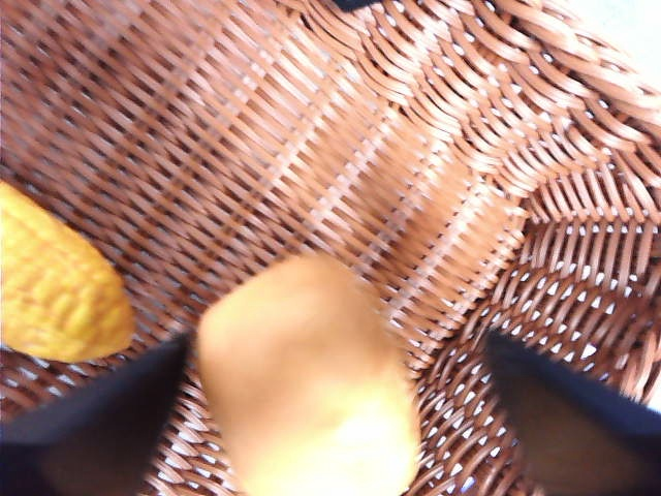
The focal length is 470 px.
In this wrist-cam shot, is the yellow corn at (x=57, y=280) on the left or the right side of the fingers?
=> left
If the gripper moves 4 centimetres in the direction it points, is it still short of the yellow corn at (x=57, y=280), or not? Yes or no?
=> No.
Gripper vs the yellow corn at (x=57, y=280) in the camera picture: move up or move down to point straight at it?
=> up
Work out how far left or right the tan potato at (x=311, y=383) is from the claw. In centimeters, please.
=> left 0.6
